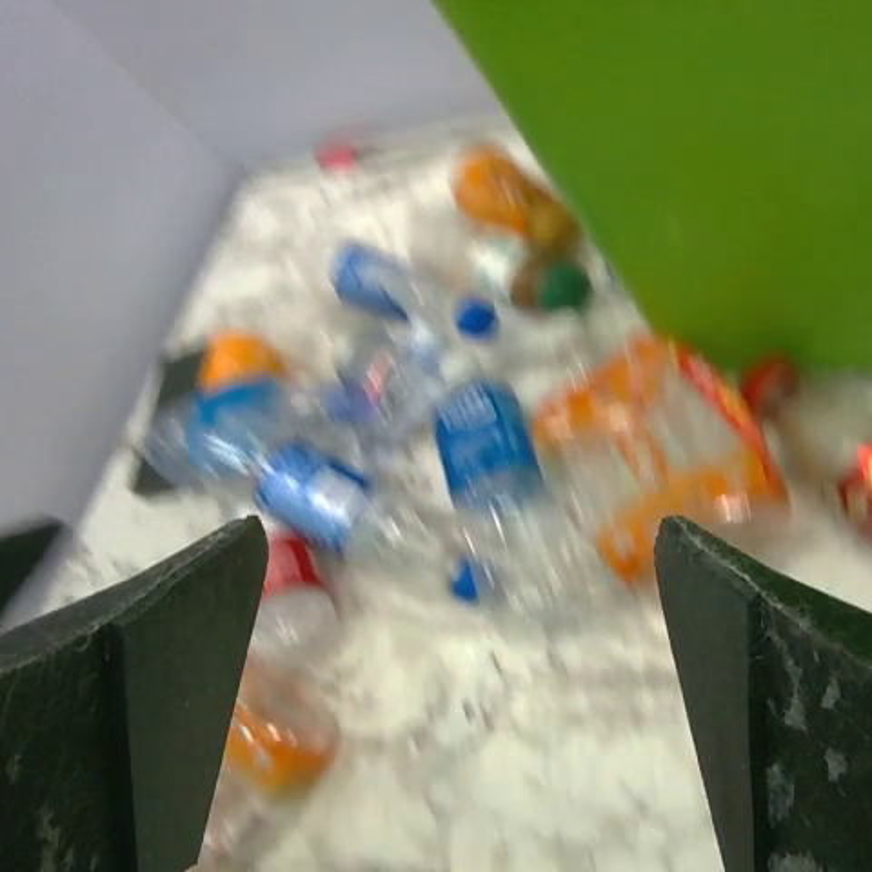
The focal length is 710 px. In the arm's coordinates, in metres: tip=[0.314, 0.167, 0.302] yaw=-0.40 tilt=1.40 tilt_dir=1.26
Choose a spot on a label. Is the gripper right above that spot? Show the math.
Label: at (311, 491)
Where the gripper would land: (740, 713)
Error right in the picture ≈ -0.240 m
Error up in the picture ≈ 0.150 m
Picture right, in the arm's axes = (cos(yaw), sin(yaw)) = (cos(-0.40), sin(-0.40)) = (0.921, -0.389)
Picture up, in the arm's axes = (-sin(yaw), cos(yaw)) = (0.389, 0.921)
Move = error right × picture right + error up × picture up = -0.240 × (0.921, -0.389) + 0.150 × (0.389, 0.921) = (-0.163, 0.232) m
Goal = tip + move = (0.314, 0.167) + (-0.163, 0.232) = (0.151, 0.399) m
Length of the move = √((-0.163)² + 0.232²) = 0.284 m
Lined up (within 0.02 m)? 0.284 ≥ 0.02, so no
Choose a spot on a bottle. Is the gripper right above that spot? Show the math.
Bottle: at (535, 567)
Where the gripper would land: (740, 713)
Error right in the picture ≈ -0.117 m
Error up in the picture ≈ 0.102 m
Picture right, in the arm's axes = (cos(yaw), sin(yaw)) = (cos(-0.40), sin(-0.40)) = (0.921, -0.389)
Picture up, in the arm's axes = (-sin(yaw), cos(yaw)) = (0.389, 0.921)
Move = error right × picture right + error up × picture up = -0.117 × (0.921, -0.389) + 0.102 × (0.389, 0.921) = (-0.068, 0.139) m
Goal = tip + move = (0.314, 0.167) + (-0.068, 0.139) = (0.246, 0.306) m
Length of the move = √((-0.068)² + 0.139²) = 0.155 m
Lined up (within 0.02 m)? 0.155 ≥ 0.02, so no
